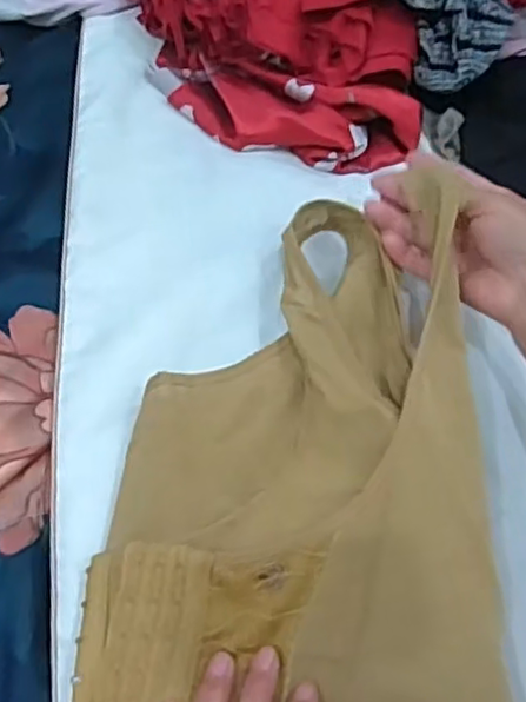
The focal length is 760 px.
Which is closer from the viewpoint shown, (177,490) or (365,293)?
(177,490)

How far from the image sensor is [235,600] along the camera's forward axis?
40.6 centimetres

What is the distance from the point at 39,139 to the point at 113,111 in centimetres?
6.2

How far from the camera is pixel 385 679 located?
0.373 meters

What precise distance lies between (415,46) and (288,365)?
0.959ft

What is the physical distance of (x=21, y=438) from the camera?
46.7cm

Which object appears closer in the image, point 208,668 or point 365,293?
point 208,668

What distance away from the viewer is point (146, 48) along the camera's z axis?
641 millimetres

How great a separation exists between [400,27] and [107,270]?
0.298 metres

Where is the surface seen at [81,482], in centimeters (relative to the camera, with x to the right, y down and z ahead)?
(-10.4, 7.5, 44.7)

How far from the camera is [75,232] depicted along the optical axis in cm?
53.2

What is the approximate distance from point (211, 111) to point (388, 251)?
0.221m

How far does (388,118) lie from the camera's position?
1.893ft

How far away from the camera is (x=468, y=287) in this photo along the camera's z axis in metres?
0.453

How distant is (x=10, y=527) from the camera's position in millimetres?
444

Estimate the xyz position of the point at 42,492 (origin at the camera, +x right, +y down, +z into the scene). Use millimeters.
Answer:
(-129, 83, 458)

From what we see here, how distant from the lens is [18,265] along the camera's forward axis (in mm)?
531

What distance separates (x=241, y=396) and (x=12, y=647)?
0.177 metres

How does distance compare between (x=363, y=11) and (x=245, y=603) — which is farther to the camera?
(x=363, y=11)

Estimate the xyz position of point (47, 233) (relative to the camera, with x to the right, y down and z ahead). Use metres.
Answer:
(-0.155, -0.085, 0.545)

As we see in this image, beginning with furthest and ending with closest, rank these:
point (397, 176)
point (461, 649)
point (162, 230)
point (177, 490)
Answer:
1. point (162, 230)
2. point (397, 176)
3. point (177, 490)
4. point (461, 649)

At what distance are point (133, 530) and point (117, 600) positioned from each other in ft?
0.119

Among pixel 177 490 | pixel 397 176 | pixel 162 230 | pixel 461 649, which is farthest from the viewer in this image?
pixel 162 230
